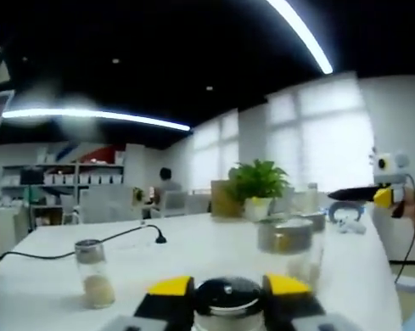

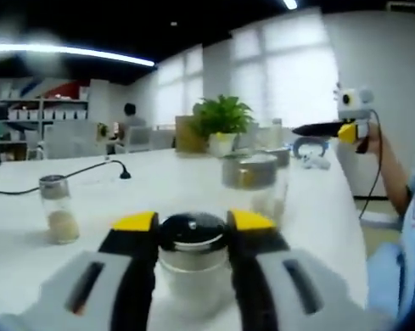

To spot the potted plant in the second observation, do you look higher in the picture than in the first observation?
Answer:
yes
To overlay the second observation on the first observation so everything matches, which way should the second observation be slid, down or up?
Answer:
down
